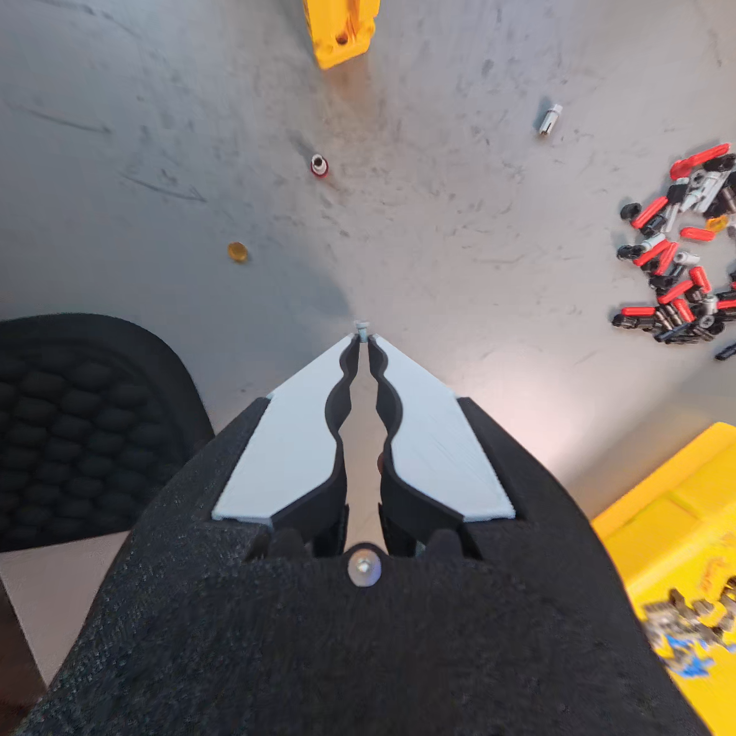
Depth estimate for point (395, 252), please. 6.0 inches
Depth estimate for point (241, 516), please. 2.5 inches
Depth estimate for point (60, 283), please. 5.7 inches
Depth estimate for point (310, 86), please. 5.0 inches
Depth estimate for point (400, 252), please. 6.0 inches
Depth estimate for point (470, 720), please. 1.5 inches
